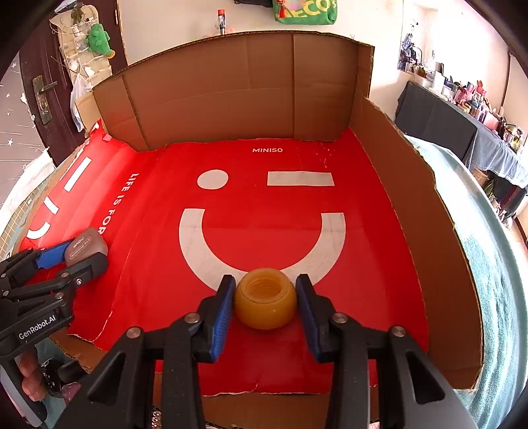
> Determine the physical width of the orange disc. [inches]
Roughly 1.3 inches.
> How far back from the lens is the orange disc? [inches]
4.0 inches, roughly.
